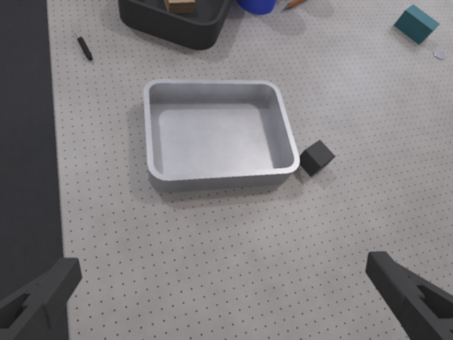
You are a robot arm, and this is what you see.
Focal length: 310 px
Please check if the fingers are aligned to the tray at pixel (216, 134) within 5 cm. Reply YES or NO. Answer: YES
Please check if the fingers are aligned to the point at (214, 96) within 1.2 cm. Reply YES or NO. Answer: NO
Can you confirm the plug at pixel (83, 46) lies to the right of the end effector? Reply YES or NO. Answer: NO
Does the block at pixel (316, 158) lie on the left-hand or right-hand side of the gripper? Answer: Right
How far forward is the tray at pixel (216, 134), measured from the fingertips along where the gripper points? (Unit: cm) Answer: 31.0 cm
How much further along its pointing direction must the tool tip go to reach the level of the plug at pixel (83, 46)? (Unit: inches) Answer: 14.5 in
